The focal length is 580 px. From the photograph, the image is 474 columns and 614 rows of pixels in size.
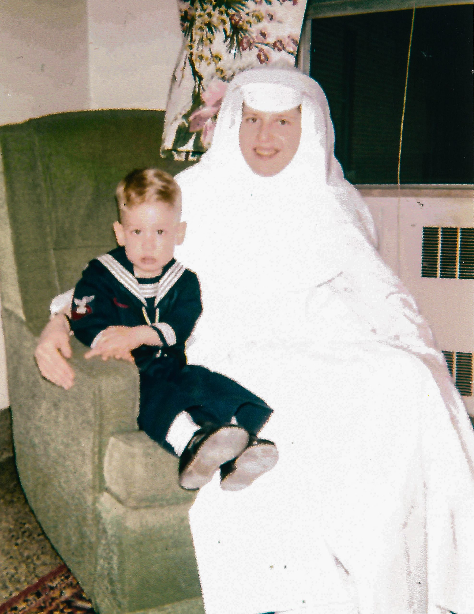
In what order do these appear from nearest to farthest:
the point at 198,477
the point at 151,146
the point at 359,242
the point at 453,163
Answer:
the point at 198,477 → the point at 359,242 → the point at 151,146 → the point at 453,163

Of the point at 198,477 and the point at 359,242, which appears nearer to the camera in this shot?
the point at 198,477

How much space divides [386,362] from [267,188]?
1.94 ft

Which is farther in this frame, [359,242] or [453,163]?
[453,163]

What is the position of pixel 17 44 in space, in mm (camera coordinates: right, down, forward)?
(-792, -944, 2088)

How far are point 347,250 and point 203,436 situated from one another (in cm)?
68

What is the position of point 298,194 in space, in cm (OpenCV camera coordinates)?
(17, -31, 159)

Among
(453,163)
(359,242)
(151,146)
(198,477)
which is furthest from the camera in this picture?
(453,163)

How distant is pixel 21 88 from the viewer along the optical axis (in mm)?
2145

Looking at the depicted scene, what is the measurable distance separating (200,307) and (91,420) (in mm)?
409

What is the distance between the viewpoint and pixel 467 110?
479 centimetres

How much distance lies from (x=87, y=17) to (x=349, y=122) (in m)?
3.08

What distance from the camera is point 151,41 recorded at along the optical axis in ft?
7.95

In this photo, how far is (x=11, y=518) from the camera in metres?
1.84

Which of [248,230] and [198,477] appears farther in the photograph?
[248,230]

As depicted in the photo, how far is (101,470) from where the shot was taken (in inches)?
51.5

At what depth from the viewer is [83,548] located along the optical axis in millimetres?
1395

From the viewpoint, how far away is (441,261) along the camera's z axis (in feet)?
7.34

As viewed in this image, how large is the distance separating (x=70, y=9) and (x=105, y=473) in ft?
6.23

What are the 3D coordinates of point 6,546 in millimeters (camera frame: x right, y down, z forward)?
(-675, 701, 1700)

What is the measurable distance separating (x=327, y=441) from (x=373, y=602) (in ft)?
1.11

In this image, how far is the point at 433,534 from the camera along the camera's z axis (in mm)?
1297

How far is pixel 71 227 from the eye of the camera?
1.74m
